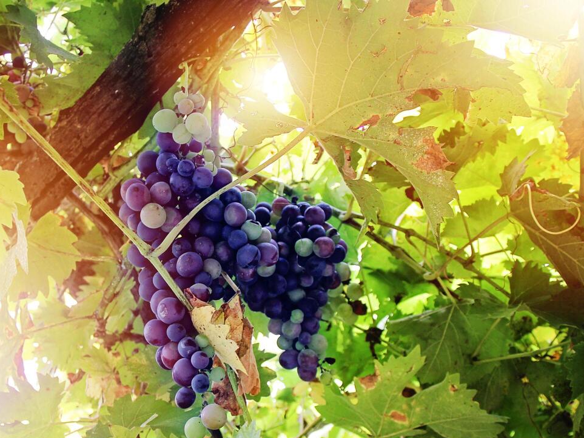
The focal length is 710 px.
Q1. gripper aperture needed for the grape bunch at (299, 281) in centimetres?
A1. 9.0 centimetres.

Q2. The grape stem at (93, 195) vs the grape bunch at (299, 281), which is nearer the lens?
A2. The grape stem.

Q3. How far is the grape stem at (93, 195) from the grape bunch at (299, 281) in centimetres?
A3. 18.8 centimetres.

